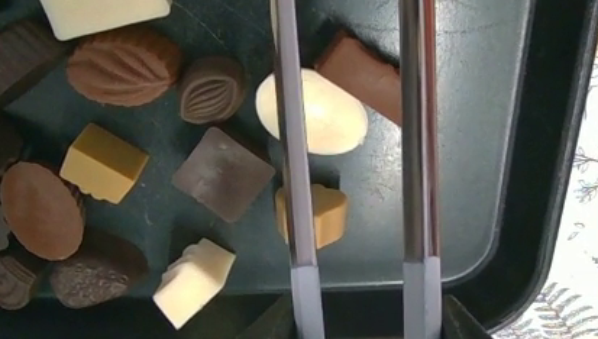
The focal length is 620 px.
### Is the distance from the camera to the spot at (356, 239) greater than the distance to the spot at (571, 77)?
yes

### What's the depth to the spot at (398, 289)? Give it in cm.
~26.3 cm

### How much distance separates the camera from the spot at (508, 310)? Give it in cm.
~24.2 cm

